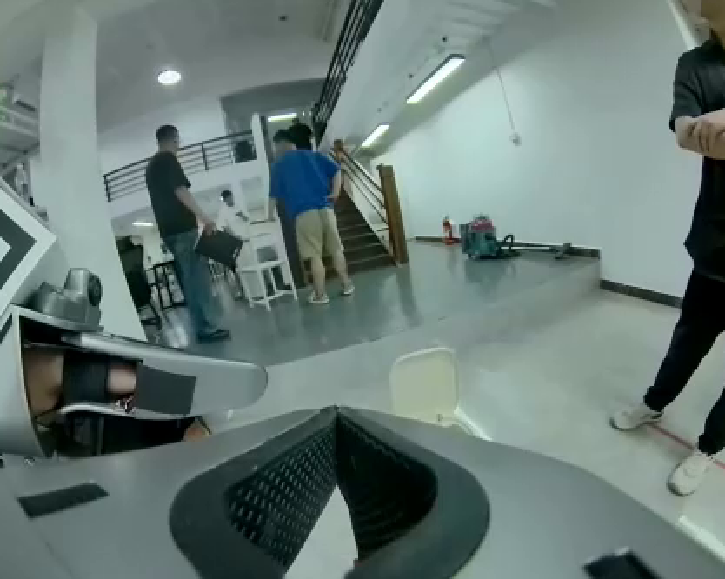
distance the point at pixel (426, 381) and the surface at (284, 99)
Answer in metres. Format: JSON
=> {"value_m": 7.01}
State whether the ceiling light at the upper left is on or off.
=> On
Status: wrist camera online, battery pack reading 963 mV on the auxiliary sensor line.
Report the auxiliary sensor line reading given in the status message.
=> 963 mV
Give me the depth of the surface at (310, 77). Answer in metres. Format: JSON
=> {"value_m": 5.14}
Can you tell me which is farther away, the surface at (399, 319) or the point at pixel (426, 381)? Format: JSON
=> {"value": "surface at (399, 319)"}
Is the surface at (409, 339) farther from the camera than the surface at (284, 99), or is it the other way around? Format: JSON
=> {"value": "surface at (284, 99)"}
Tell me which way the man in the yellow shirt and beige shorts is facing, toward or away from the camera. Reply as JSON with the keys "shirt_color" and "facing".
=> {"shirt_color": "blue, not yellow", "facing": "away from the camera"}
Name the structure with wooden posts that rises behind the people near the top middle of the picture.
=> A staircase
